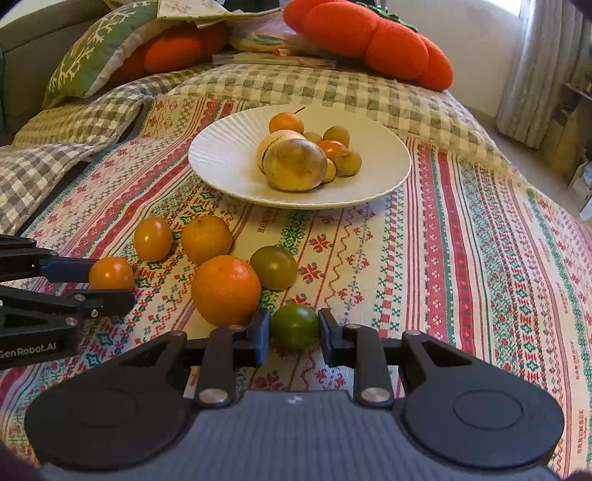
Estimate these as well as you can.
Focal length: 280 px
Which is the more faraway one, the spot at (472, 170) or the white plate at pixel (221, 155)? the spot at (472, 170)
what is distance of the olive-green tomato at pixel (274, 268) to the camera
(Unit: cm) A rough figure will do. 17 cm
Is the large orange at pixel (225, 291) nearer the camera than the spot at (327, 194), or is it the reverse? the large orange at pixel (225, 291)
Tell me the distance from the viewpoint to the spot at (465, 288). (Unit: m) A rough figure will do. 0.19 m
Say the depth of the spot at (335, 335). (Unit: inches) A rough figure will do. 4 in
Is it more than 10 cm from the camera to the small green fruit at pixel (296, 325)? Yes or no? yes
